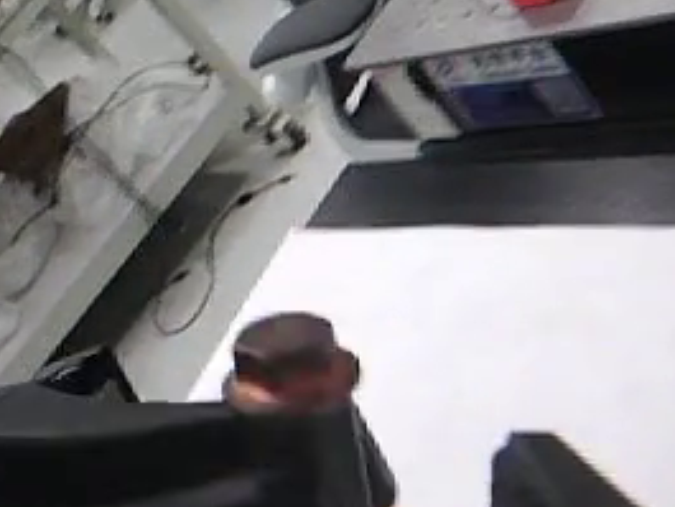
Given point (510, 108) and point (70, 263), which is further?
point (70, 263)

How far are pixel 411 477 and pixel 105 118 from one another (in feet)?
9.742

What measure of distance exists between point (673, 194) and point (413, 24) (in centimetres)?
31.0

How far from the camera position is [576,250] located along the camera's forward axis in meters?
0.694

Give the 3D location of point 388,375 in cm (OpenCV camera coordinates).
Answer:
(2.8, 6.9, 72.4)

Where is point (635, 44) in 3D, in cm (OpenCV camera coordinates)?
(17.6, -12.5, 75.7)

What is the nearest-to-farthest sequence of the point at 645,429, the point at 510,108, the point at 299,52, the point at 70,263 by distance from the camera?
the point at 645,429
the point at 510,108
the point at 299,52
the point at 70,263

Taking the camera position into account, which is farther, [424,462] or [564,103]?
[564,103]

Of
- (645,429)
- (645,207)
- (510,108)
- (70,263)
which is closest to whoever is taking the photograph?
(645,429)

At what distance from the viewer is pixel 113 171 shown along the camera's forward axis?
3222 millimetres

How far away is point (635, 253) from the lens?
26.11 inches

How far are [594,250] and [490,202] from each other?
0.433ft

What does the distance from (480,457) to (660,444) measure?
9.5 centimetres

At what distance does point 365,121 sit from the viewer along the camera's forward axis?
5.775 feet

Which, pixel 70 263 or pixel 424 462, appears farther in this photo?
pixel 70 263

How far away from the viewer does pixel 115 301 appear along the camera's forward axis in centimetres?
317.5

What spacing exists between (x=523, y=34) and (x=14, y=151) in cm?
271.5

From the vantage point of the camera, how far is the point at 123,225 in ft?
10.131

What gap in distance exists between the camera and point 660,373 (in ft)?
1.969

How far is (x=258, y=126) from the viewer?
3324mm

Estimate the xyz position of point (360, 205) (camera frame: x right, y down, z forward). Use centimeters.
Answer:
(1.7, -3.5, 91.1)

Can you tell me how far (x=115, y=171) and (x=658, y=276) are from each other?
2689 millimetres

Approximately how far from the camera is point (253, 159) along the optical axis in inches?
127.77
